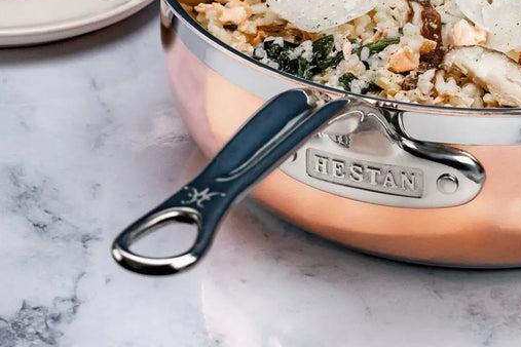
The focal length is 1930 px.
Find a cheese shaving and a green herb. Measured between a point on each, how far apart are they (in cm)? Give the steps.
Cheese shaving: at (320, 6), depth ≈ 89.3 cm
Green herb: at (300, 62), depth ≈ 86.9 cm
Offset across the image ≈ 2.6 cm
Depth offset = 89.3 - 86.9 = 2.4 cm
Distance = sqrt(offset across the image^2 + depth offset^2) = sqrt(2.6^2 + 2.4^2) = 3.5 cm
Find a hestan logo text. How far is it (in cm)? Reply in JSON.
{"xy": [365, 175], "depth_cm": 75.7}
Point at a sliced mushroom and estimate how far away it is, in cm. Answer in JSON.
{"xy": [499, 76], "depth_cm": 81.8}
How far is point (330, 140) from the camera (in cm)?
75.5
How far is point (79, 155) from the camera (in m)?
0.89
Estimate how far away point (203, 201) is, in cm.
68.2
